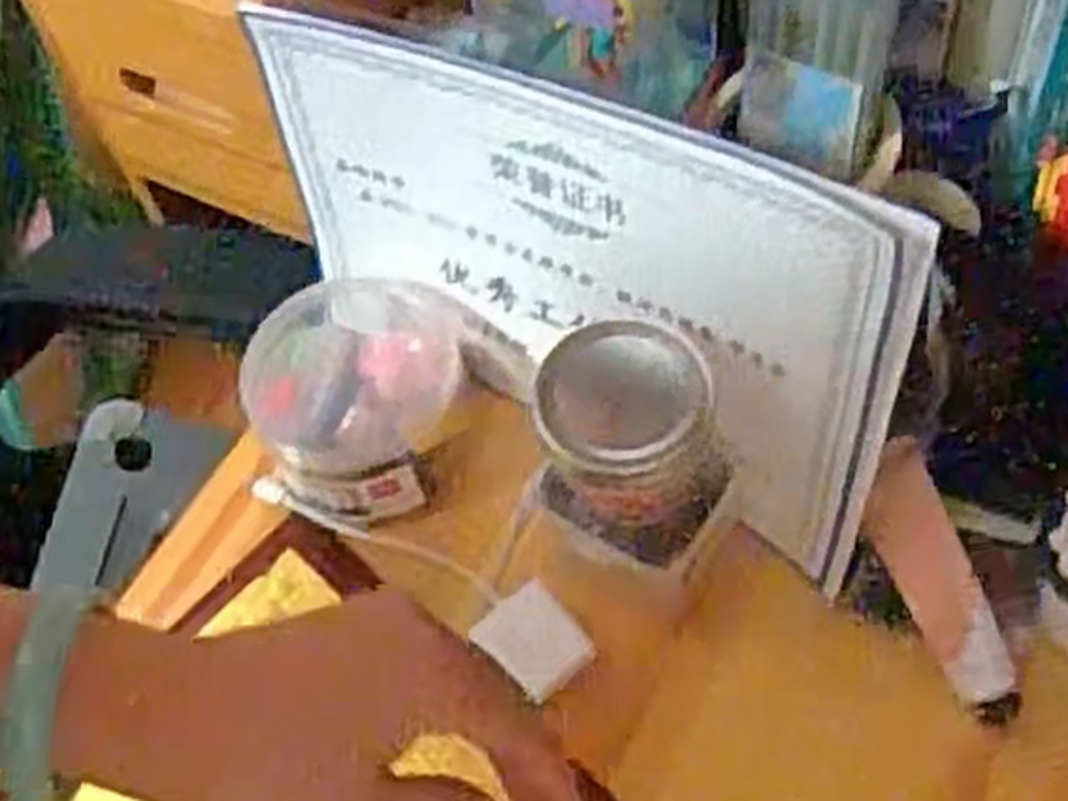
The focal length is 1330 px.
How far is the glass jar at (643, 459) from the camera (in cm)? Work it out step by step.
Endpoints: (640, 319), (640, 565)
Actual span ≈ 10.0 cm
Apparent span = 565 - 319 = 246 px
Depth = focal length * actual span / apparent span = 1330 * 10.0 / 246 = 54.1 cm
